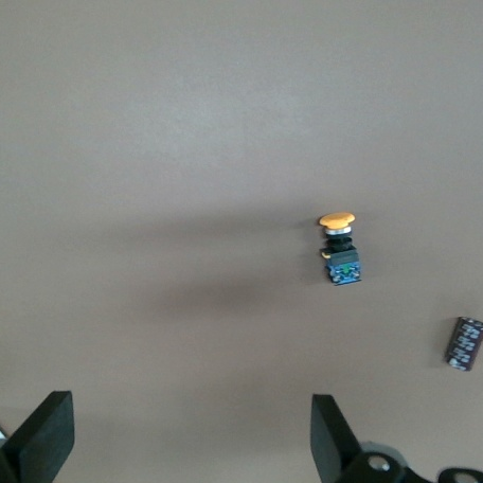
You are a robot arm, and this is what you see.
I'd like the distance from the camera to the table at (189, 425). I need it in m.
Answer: 0.547m or so.
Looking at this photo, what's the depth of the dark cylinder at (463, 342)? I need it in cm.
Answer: 50.1cm, roughly.
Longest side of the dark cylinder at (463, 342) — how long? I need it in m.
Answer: About 0.066m, I think.
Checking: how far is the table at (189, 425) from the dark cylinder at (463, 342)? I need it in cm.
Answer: I get 36.5cm.
